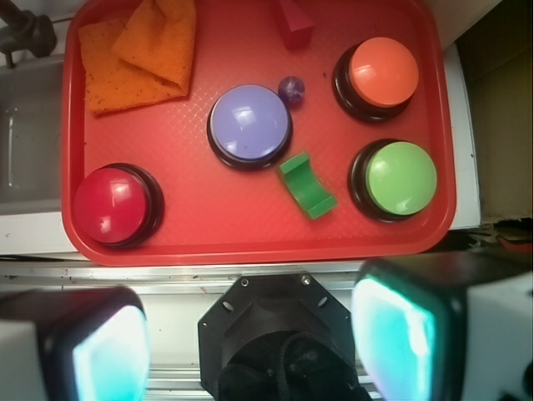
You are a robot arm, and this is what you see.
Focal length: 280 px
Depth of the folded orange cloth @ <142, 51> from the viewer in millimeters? 275 millimetres.
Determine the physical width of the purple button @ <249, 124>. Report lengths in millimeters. 78 millimetres.
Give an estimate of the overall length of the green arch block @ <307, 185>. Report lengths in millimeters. 62 millimetres.
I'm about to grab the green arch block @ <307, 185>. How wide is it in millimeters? 31 millimetres.
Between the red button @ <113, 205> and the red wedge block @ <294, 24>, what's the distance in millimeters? 249 millimetres.
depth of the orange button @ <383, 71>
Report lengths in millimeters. 260 millimetres.
